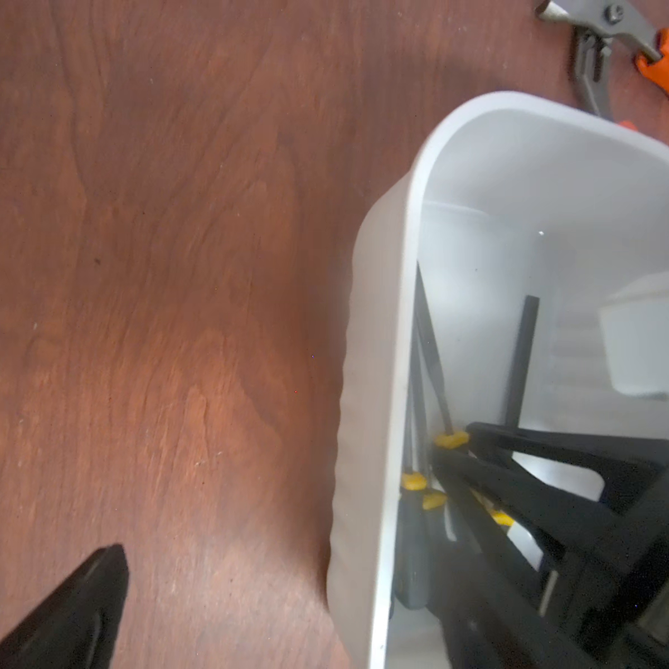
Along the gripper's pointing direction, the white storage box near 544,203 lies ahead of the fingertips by 15.2 centimetres.
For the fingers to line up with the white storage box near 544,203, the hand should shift 14.3 centimetres right.
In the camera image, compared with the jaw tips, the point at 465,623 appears lower.
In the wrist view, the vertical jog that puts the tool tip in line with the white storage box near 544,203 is 5.7 centimetres up.
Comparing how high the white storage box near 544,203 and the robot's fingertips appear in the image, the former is higher.
